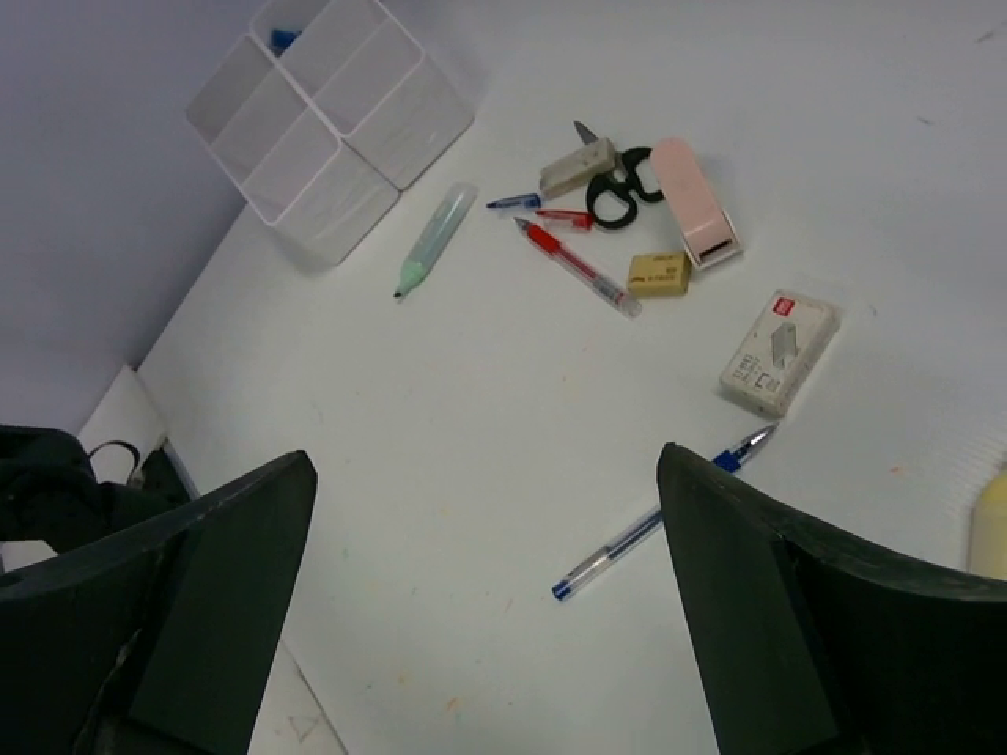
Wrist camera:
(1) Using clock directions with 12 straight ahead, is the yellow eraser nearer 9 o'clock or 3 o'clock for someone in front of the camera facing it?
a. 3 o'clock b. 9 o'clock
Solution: b.
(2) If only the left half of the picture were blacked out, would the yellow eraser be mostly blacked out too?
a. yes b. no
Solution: b.
